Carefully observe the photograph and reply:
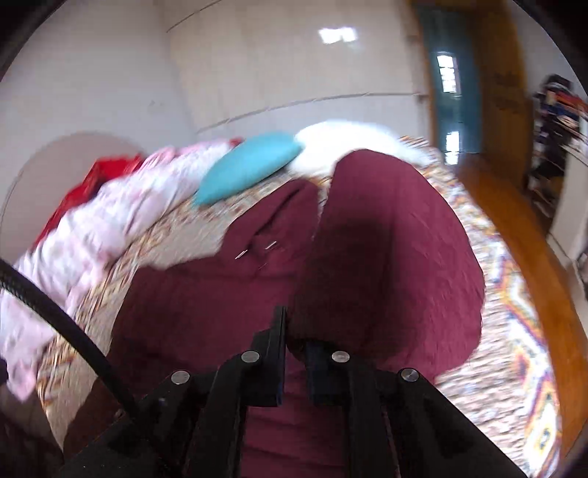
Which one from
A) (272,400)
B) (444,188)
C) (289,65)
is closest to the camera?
(272,400)

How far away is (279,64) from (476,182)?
202.0 cm

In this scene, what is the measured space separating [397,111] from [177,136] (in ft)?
6.309

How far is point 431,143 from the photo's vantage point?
1895mm

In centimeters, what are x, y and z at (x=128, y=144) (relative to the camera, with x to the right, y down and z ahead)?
(-120.0, -80.8, 120.7)

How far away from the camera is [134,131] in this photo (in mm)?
1230

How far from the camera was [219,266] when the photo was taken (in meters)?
0.429

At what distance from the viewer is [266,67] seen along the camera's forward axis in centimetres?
138.1

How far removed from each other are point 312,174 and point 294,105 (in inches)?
49.85

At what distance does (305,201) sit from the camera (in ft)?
1.586

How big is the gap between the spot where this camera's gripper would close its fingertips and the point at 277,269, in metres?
0.249

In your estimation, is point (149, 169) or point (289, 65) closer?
point (149, 169)

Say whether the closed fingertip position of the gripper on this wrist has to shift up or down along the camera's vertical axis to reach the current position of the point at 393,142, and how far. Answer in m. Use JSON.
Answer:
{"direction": "up", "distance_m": 0.402}

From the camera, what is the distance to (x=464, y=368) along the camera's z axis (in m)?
0.184

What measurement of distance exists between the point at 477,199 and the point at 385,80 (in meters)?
1.185

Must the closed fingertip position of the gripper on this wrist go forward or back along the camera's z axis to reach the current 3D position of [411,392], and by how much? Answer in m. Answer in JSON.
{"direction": "back", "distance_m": 0.076}

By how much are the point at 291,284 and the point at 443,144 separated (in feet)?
9.564

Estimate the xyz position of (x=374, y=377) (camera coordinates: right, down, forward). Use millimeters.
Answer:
(27, 40, 62)

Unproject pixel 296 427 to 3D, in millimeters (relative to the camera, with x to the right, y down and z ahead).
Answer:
(6, 179, 182)

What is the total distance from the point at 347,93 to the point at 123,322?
1929mm

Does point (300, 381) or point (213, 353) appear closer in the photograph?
point (300, 381)

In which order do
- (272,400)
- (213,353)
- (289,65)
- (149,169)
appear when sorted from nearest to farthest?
(272,400), (213,353), (149,169), (289,65)

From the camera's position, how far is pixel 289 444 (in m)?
0.167

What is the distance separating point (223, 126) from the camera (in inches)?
72.09

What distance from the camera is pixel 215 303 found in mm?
356

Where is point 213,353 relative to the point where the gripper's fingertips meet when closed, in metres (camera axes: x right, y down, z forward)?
(-0.110, 0.104, 0.153)

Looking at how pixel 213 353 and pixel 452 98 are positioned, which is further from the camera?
pixel 452 98
